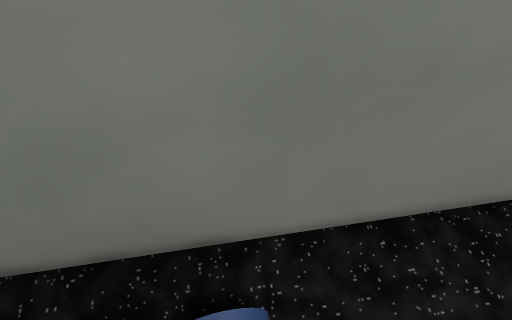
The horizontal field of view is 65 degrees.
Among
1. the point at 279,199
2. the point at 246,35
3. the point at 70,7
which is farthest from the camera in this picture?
the point at 279,199

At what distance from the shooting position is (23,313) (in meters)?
0.52

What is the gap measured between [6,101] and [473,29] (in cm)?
38.1

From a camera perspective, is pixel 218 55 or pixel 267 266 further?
pixel 267 266

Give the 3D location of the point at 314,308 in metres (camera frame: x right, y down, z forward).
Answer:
(0.080, 0.202, 0.546)

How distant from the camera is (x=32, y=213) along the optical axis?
436mm

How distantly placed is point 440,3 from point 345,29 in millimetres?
75

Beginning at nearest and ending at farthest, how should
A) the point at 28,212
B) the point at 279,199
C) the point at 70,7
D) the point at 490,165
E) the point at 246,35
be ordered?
the point at 70,7
the point at 246,35
the point at 28,212
the point at 279,199
the point at 490,165

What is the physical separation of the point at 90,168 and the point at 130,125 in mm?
74

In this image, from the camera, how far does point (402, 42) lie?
33.5 cm

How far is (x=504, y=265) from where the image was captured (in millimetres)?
600

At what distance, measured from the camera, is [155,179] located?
16.84 inches

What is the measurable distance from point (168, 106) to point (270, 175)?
0.541 ft

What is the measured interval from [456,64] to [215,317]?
1.139 feet

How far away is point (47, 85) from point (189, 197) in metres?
0.21

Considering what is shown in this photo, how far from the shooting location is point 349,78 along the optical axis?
0.36 m

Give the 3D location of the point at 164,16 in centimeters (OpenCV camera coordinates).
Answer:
(-6.2, -9.8, 27.4)

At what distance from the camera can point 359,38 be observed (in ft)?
1.06

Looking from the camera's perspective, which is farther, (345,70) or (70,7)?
(345,70)

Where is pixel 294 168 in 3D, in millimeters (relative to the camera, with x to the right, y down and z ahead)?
(44, 10, 463)

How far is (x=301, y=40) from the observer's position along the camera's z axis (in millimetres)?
313

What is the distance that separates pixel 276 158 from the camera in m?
0.44

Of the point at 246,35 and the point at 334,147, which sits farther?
the point at 334,147
